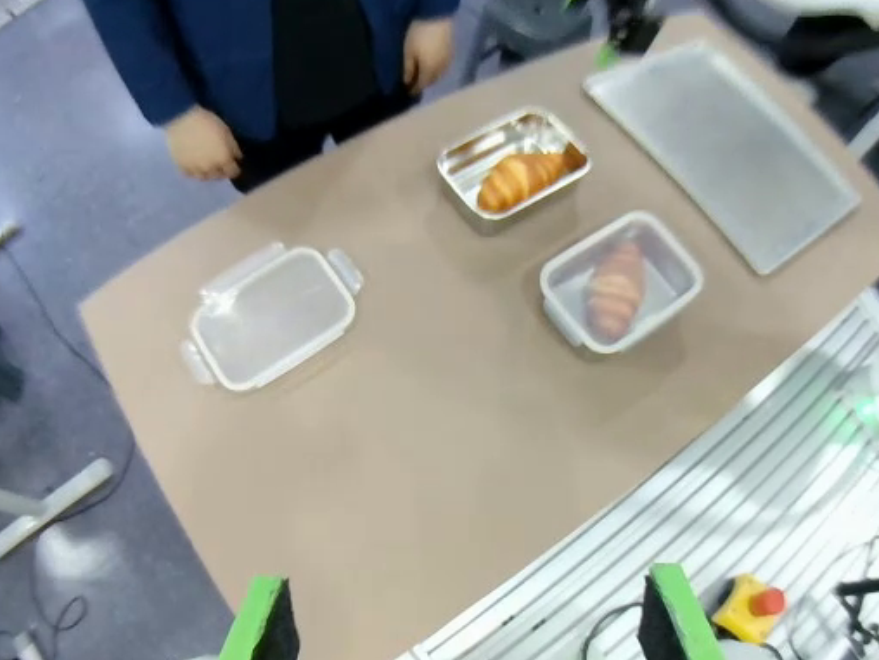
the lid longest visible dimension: 22.6 cm.
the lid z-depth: 73.2 cm.
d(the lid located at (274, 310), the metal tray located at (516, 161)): 36.2 cm.
